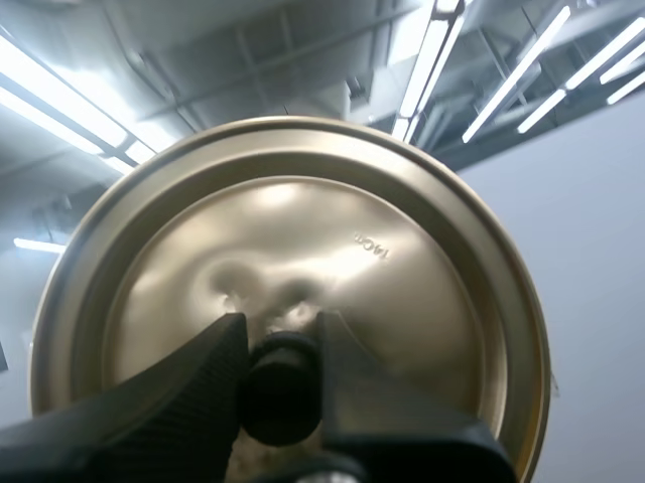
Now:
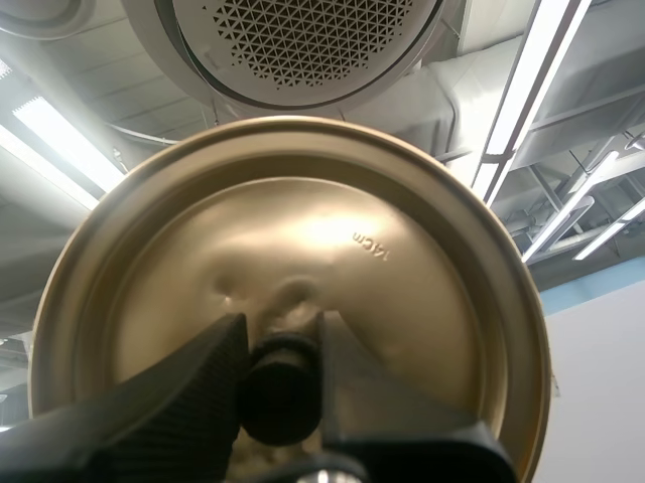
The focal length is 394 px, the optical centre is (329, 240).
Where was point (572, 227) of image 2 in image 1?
[517, 98]
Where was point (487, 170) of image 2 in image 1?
[436, 30]
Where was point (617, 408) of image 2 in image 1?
[545, 243]
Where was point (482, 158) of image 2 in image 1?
[432, 15]
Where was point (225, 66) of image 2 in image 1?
out of view
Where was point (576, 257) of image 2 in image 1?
[519, 128]
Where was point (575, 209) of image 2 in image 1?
[522, 79]
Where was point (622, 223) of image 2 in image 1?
[564, 93]
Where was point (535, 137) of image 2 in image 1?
out of view
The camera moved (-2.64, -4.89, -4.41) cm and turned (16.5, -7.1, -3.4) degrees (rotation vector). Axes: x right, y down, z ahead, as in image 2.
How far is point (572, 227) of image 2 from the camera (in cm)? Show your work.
Match in image 1: (517, 98)
Lens distortion: small
Without the rotation = (517, 98) rotated by (-16.5, 7.1, 3.4) degrees = (573, 225)
Shift in y = 225 - 227 = -2 px, too small to triangulate
Depth by eye ≈ 459.8 cm
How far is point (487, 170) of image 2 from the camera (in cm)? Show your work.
Match in image 1: (436, 30)
Lens distortion: small
Without the rotation = (436, 30) rotated by (-16.5, 7.1, 3.4) degrees = (485, 161)
Shift in y = 161 - 170 = -9 px, too small to triangulate
Depth by eye ≈ 229.8 cm
